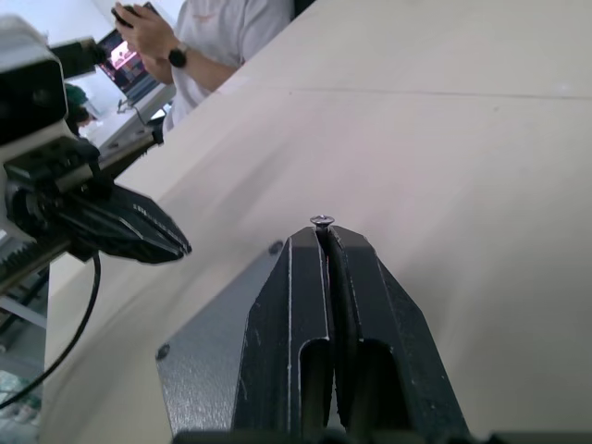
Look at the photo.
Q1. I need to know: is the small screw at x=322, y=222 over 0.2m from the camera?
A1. No

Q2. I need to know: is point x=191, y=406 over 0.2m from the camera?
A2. No

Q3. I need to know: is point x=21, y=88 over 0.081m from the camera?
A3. Yes

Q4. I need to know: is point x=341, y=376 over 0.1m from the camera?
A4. No

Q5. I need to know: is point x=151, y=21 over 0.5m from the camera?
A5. Yes

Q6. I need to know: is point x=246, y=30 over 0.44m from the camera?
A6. Yes

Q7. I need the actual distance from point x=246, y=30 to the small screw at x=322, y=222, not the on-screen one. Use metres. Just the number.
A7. 0.951

